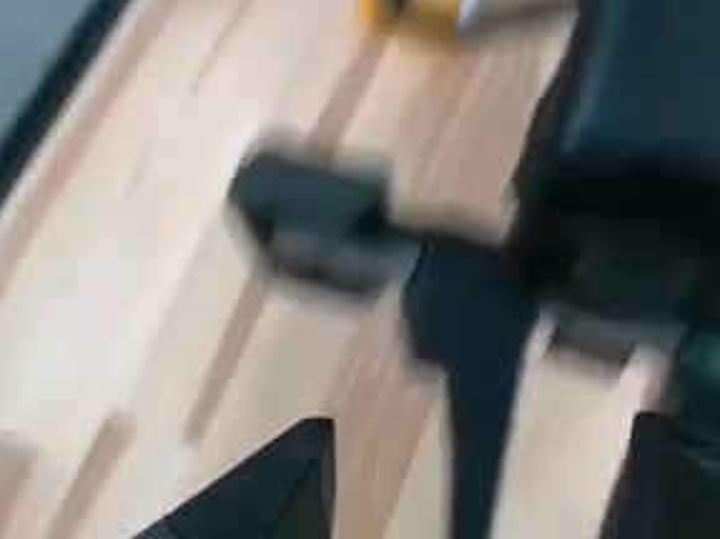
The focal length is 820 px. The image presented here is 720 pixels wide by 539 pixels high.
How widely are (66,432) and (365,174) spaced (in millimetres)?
238

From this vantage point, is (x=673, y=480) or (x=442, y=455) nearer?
(x=673, y=480)

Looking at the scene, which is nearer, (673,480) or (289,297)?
(673,480)

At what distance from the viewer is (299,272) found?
8.58 inches

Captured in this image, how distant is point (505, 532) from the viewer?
0.338 meters

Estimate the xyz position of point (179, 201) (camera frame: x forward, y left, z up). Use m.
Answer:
(0.410, 0.088, 0.033)

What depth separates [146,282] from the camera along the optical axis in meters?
0.393

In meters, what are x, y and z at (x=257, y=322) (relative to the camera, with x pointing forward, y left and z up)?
(0.382, 0.047, -0.025)

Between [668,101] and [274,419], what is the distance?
265 millimetres

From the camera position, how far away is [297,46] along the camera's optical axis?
44.8 cm

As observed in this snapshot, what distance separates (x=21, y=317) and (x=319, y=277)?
22.5cm

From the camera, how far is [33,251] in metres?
0.401

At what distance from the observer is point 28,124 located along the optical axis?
1.410 feet

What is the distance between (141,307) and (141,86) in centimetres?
12.6

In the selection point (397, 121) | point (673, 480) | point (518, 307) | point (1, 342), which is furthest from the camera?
point (397, 121)

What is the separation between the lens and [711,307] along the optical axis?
17.7cm

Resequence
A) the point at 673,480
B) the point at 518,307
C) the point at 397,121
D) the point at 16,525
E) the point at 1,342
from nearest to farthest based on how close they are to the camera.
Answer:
the point at 673,480
the point at 518,307
the point at 16,525
the point at 1,342
the point at 397,121

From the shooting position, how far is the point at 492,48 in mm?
444

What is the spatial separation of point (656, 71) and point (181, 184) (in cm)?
31.5

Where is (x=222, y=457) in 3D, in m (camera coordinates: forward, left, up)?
(0.356, 0.060, -0.083)

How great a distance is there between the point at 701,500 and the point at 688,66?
77mm

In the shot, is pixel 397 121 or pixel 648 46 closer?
pixel 648 46

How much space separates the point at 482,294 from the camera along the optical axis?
0.583ft
